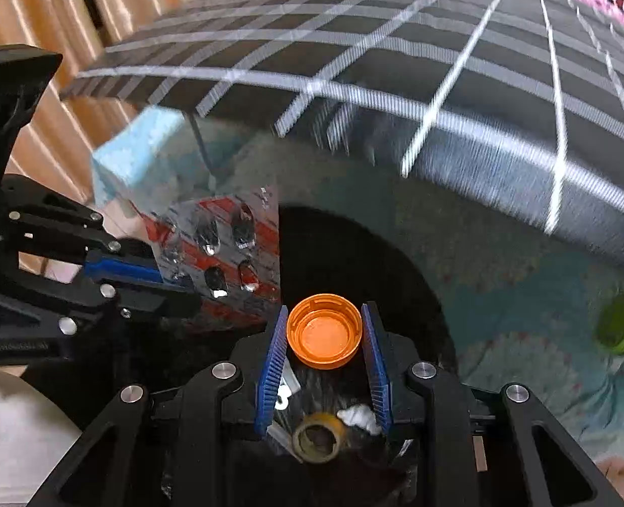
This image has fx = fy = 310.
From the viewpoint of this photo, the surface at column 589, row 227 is 64 mm away.
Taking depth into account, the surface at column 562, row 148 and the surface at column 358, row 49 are 101 mm apart.
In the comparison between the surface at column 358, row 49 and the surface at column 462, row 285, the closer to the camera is the surface at column 358, row 49.
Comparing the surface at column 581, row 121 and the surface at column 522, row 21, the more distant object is the surface at column 522, row 21.
